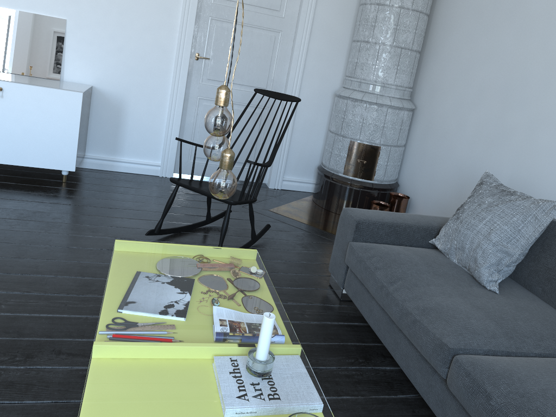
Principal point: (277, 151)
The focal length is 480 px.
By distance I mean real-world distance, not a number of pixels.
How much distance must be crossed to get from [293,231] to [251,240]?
1.73 feet

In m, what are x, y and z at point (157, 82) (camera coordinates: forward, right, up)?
(4.21, -1.06, 0.61)

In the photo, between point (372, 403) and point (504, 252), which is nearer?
point (372, 403)

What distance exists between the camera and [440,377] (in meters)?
1.74

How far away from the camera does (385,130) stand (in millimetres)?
4071

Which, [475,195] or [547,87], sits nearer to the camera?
[475,195]

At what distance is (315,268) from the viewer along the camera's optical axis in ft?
9.90

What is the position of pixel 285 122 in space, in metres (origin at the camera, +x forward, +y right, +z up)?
(4.55, 0.07, 0.28)

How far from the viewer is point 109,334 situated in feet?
29.6

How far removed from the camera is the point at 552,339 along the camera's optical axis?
1852mm

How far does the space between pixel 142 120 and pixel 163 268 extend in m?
6.17

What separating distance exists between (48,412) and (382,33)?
344 centimetres

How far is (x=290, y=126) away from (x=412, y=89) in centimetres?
118

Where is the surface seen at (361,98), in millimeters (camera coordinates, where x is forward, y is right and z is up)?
(4047, 705, 453)

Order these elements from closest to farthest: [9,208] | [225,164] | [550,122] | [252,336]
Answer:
[225,164], [550,122], [9,208], [252,336]

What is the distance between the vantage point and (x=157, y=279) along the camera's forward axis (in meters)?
9.64

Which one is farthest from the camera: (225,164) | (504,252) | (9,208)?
(9,208)

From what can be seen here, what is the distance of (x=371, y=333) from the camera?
2.37 metres

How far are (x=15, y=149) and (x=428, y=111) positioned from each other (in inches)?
130

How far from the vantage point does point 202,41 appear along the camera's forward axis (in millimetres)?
4275

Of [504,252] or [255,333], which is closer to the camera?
[504,252]

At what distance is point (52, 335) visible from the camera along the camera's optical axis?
75.7 inches

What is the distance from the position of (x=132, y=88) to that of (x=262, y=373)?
3352 millimetres
